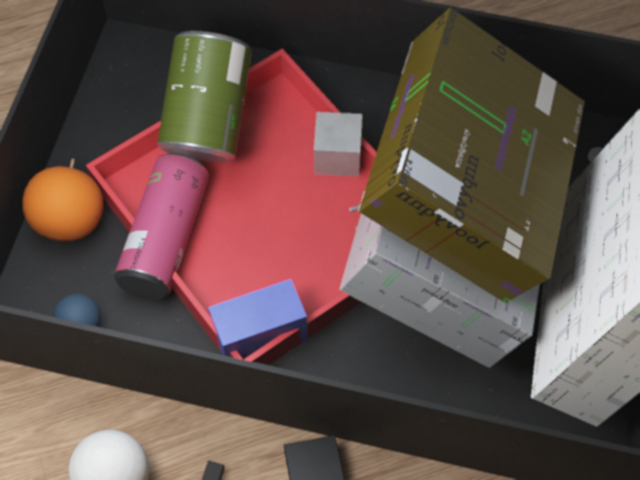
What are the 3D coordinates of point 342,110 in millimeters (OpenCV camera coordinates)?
(23, -131, 1242)

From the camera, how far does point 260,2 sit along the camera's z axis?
1.214 metres

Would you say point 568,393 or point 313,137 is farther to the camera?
point 313,137

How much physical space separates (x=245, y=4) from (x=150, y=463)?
463 mm

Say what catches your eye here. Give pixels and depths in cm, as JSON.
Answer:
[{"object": "block", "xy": [337, 144], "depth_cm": 116.7}]

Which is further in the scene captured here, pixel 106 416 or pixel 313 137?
pixel 313 137

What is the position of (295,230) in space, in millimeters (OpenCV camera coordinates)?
(-23, -9, 1172)

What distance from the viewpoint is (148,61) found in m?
1.272

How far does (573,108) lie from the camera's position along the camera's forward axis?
1.078 m

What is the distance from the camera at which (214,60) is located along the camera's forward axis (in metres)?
1.120

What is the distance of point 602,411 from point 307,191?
0.364 metres

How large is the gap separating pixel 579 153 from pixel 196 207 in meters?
0.383

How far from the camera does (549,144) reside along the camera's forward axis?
104.1 centimetres

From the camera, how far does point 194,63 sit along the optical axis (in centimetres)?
112.0

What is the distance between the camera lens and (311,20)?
4.000ft

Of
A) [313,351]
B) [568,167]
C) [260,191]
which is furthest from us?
[260,191]

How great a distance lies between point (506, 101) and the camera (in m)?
1.035

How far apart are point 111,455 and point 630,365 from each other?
1.384ft
